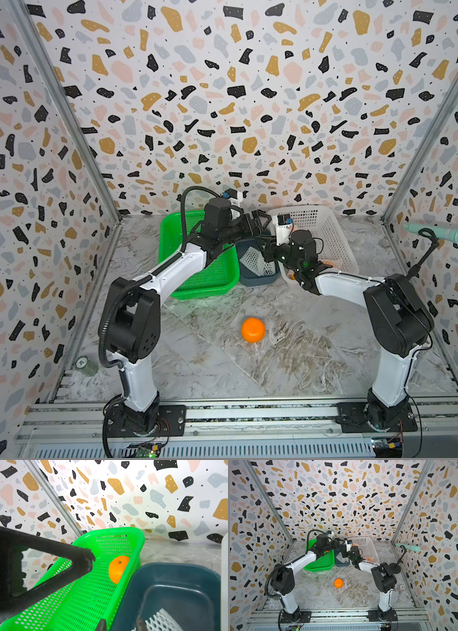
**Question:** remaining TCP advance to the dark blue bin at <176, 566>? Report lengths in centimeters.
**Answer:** Measured along the approach axis, the fingertips are short of the dark blue bin at <176, 566> by 14.8 centimetres.

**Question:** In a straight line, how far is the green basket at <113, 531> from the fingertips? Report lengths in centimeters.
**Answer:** Distance from the claw tips to the green basket at <113, 531> is estimated at 30.4 centimetres.

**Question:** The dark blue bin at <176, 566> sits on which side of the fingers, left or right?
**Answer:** To grasp the dark blue bin at <176, 566>, the jaws have to slide right.

